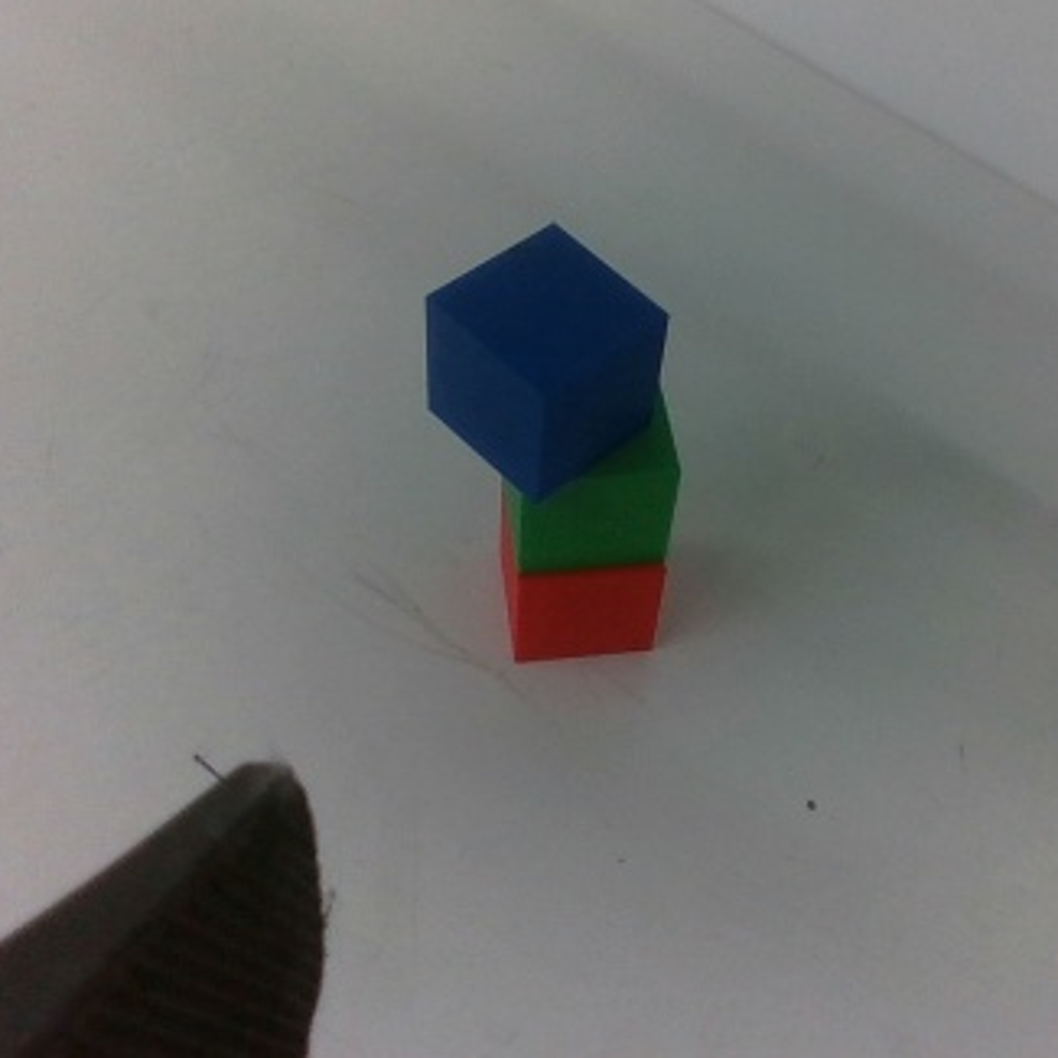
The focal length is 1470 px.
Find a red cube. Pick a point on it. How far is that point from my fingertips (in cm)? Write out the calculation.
Where the fingertips would meet: pixel (752, 876), depth ≈ 11.9 cm
Red cube: pixel (587, 603), depth ≈ 50.0 cm
Ahead = object depth - fingertip depth = 50.0 - 11.9 = 38.1 cm
Right of the fingertips ≈ -3.3 cm
Down from the fingertips ≈ 1.0 cm
Distance = sqrt(ahead^2 + right^2 + down^2) = sqrt(38.1^2 + (-3.3)^2 + 1.0^2) = 38.3 cm
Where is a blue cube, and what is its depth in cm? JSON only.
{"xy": [548, 353], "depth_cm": 41.8}
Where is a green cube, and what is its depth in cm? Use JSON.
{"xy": [603, 499], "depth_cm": 46.3}
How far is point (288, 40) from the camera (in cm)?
71.2
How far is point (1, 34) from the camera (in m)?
0.685
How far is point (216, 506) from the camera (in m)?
0.538
